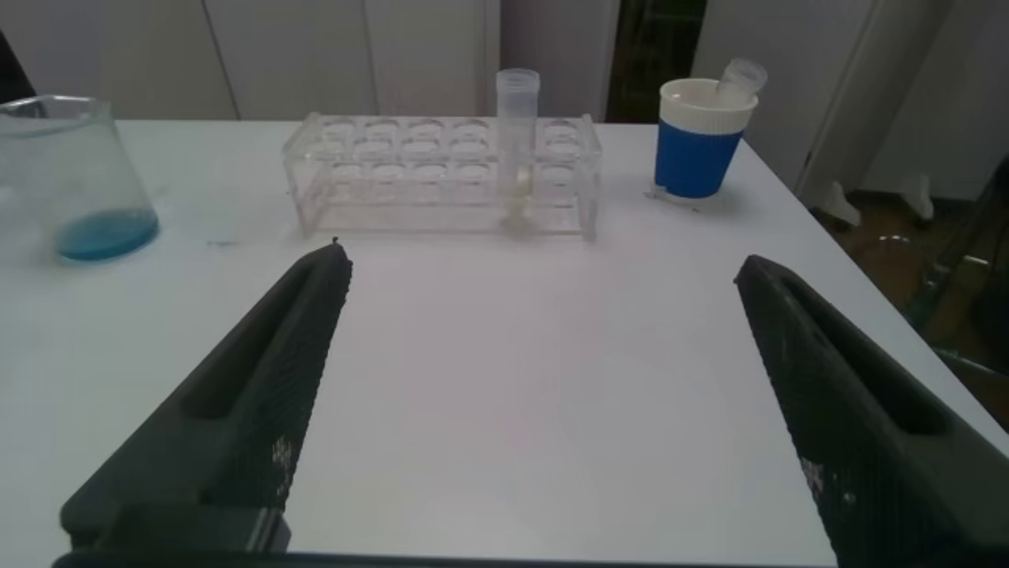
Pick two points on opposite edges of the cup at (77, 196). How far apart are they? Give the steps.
True size ≈ 12.4 cm
Endpoints: (36, 99), (105, 260)
Size in pixels = sqrt((105 - 36)^2 + (260 - 99)^2) = 175 px
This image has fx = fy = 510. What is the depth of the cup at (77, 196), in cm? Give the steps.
Distance from the camera = focal length * true size / size in pixels = 510 * 12.4 / 175 = 36.1 cm
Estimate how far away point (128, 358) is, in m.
0.316
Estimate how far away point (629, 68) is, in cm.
286.6
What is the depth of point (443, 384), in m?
0.301
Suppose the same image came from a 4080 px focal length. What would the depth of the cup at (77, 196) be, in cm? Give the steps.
Distance from the camera = focal length * true size / size in pixels = 4080 * 12.4 / 175 = 289.1 cm
